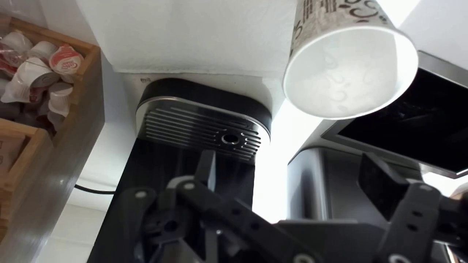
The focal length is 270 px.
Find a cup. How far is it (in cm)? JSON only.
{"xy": [351, 72], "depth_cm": 22.2}
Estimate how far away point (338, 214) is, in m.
0.399
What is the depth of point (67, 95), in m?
0.327
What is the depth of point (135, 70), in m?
0.352
